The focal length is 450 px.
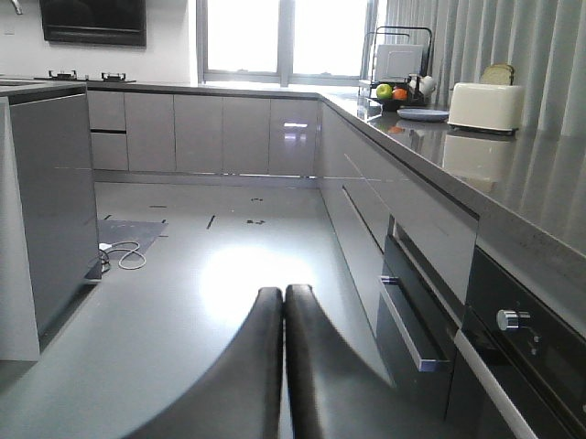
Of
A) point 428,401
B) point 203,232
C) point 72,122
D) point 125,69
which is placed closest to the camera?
point 428,401

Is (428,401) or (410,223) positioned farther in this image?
(410,223)

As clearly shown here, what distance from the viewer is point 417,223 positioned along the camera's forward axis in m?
1.125

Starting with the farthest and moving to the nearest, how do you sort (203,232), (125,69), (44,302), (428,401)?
(125,69), (203,232), (44,302), (428,401)

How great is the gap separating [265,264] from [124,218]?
1176 mm

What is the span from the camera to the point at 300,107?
148.81 inches

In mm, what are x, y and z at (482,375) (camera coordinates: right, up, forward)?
(320, -281, 731)

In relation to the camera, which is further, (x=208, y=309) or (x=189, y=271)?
(x=189, y=271)

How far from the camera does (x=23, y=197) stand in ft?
4.792

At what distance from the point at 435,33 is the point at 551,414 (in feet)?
8.949

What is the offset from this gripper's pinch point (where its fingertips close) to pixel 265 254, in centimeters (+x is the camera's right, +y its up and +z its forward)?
(-9.2, -27.6, 239.3)

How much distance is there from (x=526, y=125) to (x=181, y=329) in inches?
61.47

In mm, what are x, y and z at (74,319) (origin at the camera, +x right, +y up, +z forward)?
(-828, -478, 1821)

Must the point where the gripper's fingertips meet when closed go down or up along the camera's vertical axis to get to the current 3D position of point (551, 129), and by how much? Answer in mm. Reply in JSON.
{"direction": "up", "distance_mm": 283}

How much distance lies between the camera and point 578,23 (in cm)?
152.0

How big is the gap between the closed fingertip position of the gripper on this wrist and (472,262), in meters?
0.780

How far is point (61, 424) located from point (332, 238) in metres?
1.821

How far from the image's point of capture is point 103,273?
2.223m

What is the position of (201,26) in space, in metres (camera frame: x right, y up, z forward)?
(-0.765, 1.651, 4.326)

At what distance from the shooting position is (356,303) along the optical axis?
79.22 inches

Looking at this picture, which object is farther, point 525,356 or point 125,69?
point 125,69

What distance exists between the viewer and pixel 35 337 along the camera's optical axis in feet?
5.153

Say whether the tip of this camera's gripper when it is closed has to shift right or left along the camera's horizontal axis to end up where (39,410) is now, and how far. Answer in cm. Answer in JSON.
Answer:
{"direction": "left", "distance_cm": 71.3}

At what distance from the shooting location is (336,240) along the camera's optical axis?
2768 millimetres

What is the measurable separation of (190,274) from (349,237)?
2.642 feet

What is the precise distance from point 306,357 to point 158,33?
4484 mm

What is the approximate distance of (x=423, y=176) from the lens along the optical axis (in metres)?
1.084
